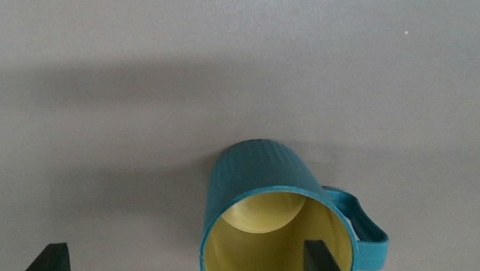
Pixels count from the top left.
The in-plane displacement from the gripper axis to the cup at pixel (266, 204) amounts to 2 in to the right and 1 in down.
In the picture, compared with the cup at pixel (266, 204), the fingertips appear lower.
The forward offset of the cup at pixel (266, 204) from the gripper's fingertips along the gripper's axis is 5 in.
